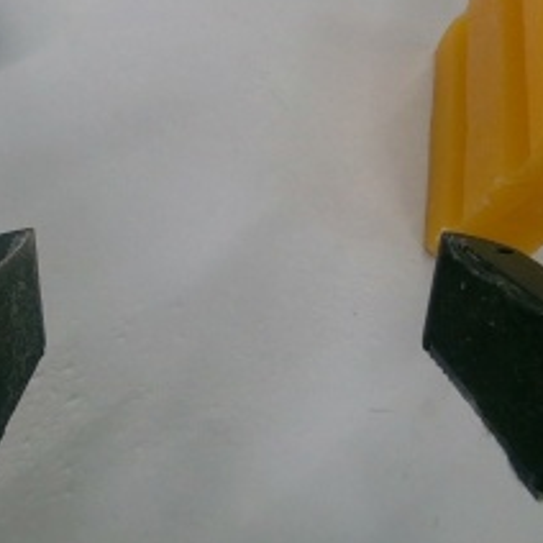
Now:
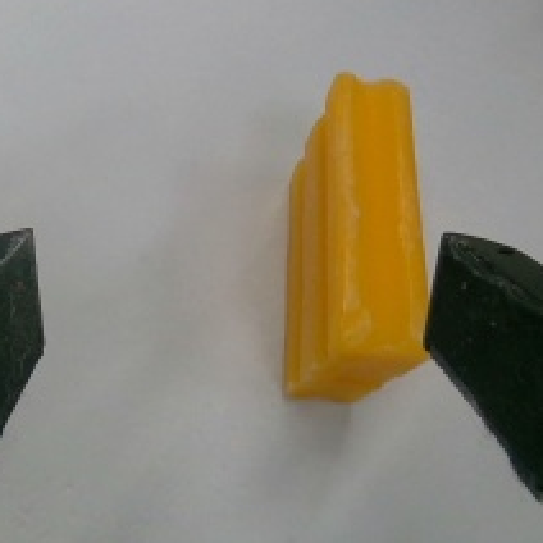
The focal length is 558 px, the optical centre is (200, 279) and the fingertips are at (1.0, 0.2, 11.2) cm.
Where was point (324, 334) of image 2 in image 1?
[522, 136]
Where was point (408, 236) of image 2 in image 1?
out of view
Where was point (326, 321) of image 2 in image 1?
[528, 120]
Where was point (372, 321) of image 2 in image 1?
out of view
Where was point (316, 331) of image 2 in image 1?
[503, 144]
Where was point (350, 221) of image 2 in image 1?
out of view
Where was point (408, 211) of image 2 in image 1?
out of view
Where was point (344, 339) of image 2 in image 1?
out of view
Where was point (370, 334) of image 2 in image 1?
out of view
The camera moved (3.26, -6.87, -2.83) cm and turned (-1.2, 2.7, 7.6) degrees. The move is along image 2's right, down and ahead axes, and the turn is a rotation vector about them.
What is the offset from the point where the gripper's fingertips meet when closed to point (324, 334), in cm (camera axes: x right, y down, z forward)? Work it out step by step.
Same point in image 1: (522, 136)
Lens distortion: small
Corrected for the turn = (522, 136) rotated by (1.2, -2.7, -7.6) degrees = (468, 88)
Parallax in y = 88 − 334 = -246 px
Pixels from centre = 88 − 279 = -191 px
Depth = (focal length × move down − pixels from centre × move ahead) / parallax = (558 × (-6.87) − (-191) × (-2.83)) / (-246) = (-3833.46 − 540.53) / (-246) = -4373.99 / (-246) = 17.8 cm
Right of the camera = (x − centre x) × depth / focal length = (324 − 200) × 17.8 / 558 = 4.0 cm
Down from the camera = (y − centre y) × depth / focal length = (334 − 279) × 17.8 / 558 = 1.8 cm
Offset = (right, down, depth) − fingertips = (4.0, 1.8, 17.8) − (1.0, 0.2, 11.2) = (3.0, 1.6, 6.6) cm
If I closed now, would that point be between the fingertips? no
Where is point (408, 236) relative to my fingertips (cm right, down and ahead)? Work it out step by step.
Same point in image 1: out of view, so can't triangulate
Depth by eye ≈ 17.8 cm
Right of the camera = (x − centre x) × depth / focal length = (408 − 200) × 17.8 / 558 = 6.6 cm
Down from the camera = (y − centre y) × depth / focal length = (236 − 279) × 17.8 / 558 = -1.4 cm
Offset = (right, down, depth) − fingertips = (6.6, -1.4, 17.8) − (1.0, 0.2, 11.2) = (5.6, -1.6, 6.6) cm
If I closed now, would that point be between the fingertips? no
